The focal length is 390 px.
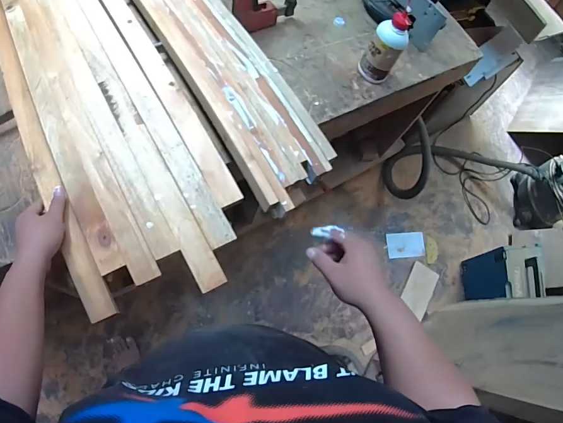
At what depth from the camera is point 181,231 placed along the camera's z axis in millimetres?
578

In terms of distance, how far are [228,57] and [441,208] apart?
61.33 inches

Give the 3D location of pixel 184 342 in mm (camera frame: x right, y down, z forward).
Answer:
(-100, 141, 392)

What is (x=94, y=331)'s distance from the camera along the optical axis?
1.277 metres

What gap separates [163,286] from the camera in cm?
138.0

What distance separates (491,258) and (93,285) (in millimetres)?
1661

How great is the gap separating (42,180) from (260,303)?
3.572 ft

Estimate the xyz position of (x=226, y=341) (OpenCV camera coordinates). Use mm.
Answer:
(-53, 135, 388)

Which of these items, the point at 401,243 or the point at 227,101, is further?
the point at 401,243

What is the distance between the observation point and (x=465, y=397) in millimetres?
416

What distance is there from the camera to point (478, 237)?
1.891m

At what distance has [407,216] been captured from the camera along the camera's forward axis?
1738 mm

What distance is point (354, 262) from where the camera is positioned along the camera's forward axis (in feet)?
1.799

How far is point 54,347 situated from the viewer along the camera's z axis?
127.3 centimetres

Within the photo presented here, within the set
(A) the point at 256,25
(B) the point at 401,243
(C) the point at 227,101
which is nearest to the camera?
(C) the point at 227,101

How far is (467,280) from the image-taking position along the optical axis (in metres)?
1.768

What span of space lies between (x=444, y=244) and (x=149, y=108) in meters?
1.608

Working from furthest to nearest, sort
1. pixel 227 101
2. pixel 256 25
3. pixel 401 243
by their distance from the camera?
1. pixel 401 243
2. pixel 256 25
3. pixel 227 101

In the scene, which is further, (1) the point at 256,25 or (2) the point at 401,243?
(2) the point at 401,243

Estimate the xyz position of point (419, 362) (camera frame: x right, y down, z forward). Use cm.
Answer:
(18.7, 18.6, 45.3)

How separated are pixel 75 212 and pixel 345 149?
113.1 centimetres

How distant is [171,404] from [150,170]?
424 mm
